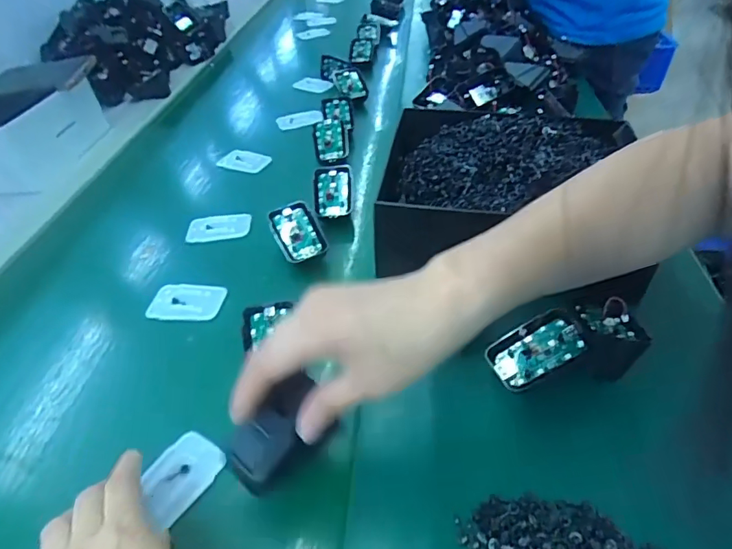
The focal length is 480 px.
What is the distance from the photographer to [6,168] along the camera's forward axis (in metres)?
0.587

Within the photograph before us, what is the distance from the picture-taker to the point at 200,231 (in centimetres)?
53.2

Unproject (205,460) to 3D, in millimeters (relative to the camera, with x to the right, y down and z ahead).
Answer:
(-111, 128, 331)

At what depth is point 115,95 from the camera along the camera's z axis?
2.691 ft

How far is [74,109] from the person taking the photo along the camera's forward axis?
66.1cm

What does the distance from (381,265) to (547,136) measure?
0.215 meters

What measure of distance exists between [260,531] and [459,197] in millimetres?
294

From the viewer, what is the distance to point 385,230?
0.402m

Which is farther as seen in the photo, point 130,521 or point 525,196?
point 525,196

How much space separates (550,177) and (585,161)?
4.2 centimetres

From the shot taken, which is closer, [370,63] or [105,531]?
[105,531]

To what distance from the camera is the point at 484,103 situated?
62.0cm

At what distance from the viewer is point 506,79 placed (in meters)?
0.639

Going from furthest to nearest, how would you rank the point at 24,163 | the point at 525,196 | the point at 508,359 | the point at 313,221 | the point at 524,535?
1. the point at 24,163
2. the point at 313,221
3. the point at 525,196
4. the point at 508,359
5. the point at 524,535

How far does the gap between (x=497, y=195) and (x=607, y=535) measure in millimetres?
261

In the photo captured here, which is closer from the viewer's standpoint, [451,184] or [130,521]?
[130,521]

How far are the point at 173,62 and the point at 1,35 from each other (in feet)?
0.920

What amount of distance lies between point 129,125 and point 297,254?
52.1 cm

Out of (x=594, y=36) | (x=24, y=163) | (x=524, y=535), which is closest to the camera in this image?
(x=524, y=535)

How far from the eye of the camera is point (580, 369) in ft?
1.117

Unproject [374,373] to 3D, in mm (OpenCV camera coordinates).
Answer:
(4, 53, 256)

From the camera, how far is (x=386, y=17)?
1017 mm

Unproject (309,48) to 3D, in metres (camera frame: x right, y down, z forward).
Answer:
(-0.125, -0.505, 1.073)
